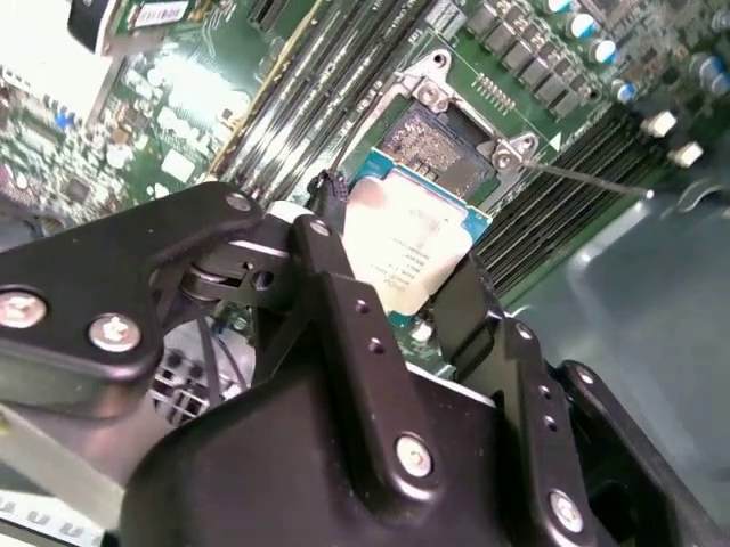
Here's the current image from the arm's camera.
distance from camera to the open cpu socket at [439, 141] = 0.21 m
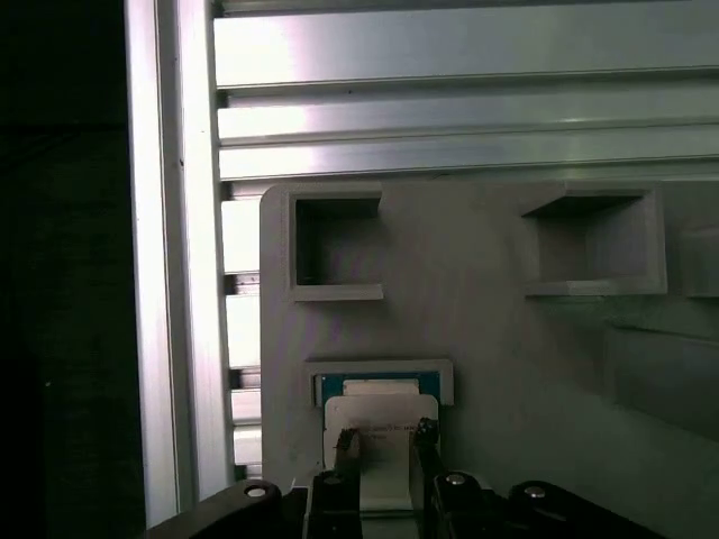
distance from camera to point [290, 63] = 0.19 m
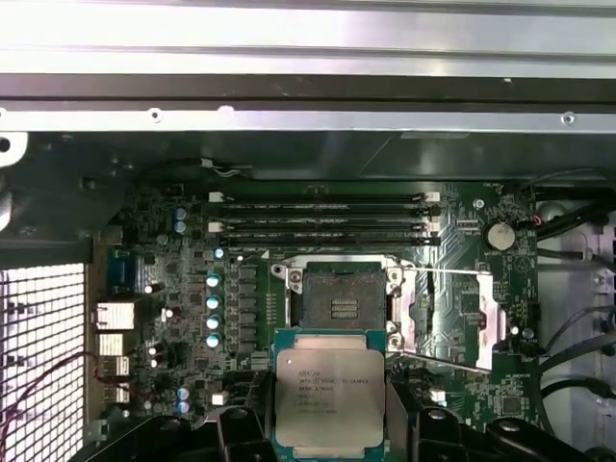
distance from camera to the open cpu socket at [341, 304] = 0.27 m
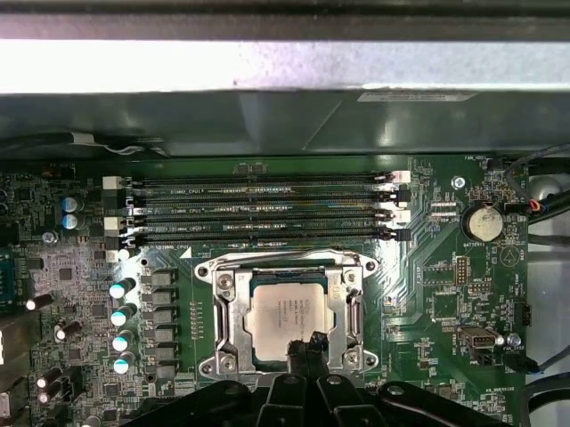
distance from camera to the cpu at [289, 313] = 0.19 m
